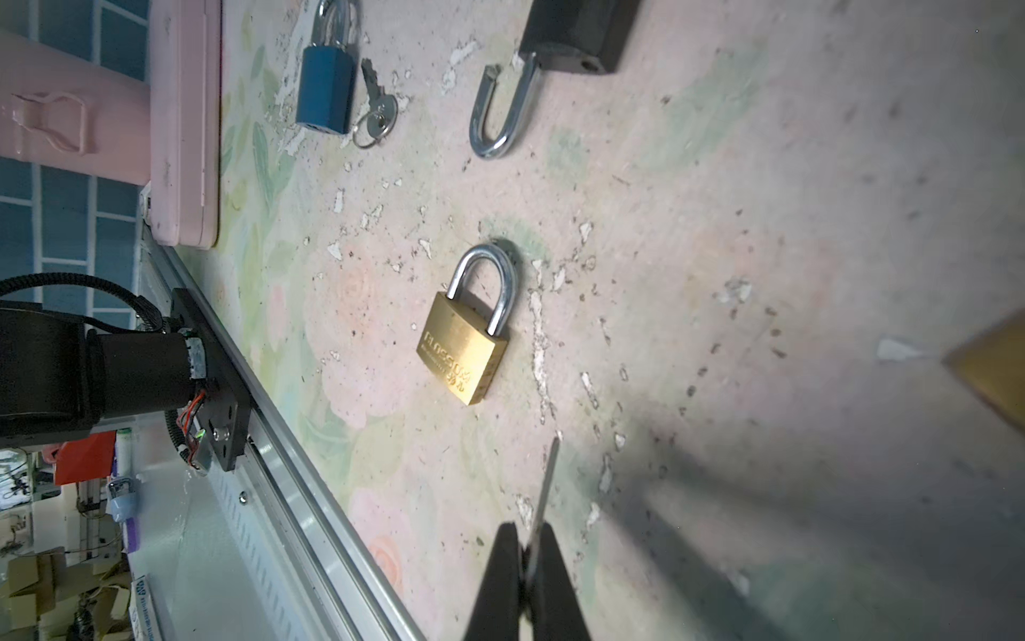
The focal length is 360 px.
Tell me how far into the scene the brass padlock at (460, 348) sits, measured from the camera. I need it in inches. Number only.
5.2
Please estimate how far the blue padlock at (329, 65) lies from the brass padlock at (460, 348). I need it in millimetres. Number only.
155
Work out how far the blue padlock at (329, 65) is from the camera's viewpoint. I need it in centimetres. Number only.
17.8
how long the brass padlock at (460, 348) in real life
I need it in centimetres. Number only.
5.2
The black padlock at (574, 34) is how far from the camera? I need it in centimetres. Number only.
10.1
